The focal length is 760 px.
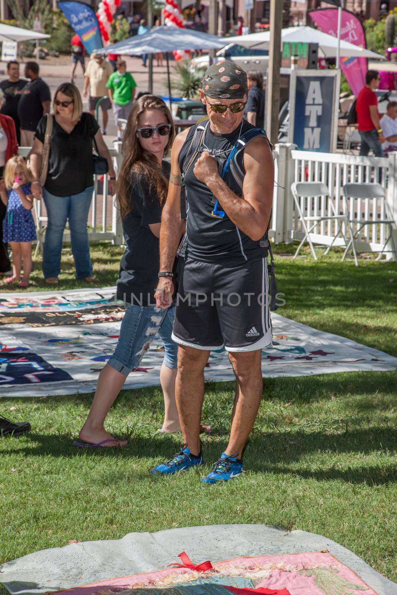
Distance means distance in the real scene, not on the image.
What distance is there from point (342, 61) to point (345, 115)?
6.84ft

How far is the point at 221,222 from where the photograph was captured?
3.54 meters

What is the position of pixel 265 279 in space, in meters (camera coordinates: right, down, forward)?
(0.32, -0.09, 3.67)

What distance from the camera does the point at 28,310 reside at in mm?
7312

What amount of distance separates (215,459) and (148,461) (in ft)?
1.19

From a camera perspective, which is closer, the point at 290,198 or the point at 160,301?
the point at 160,301

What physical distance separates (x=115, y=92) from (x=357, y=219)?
11.3 meters

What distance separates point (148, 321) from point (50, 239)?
4558 mm

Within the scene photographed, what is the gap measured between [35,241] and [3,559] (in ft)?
24.7

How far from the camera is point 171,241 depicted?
12.5ft

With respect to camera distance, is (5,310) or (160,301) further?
(5,310)

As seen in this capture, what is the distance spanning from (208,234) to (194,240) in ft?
0.32

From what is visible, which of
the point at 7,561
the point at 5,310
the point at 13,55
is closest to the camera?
the point at 7,561

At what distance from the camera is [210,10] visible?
74.0ft

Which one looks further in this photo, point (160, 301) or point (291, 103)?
point (291, 103)

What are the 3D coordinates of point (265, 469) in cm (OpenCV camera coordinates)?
(35, 90, 399)

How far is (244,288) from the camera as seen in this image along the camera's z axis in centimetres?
358

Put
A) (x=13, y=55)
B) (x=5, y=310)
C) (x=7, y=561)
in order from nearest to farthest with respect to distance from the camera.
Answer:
(x=7, y=561) < (x=5, y=310) < (x=13, y=55)

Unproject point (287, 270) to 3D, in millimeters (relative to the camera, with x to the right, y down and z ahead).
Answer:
(1093, -332, 9320)

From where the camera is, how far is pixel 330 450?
14.0ft

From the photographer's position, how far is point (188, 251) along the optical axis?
373cm

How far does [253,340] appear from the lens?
363cm

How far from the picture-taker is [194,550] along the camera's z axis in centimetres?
311
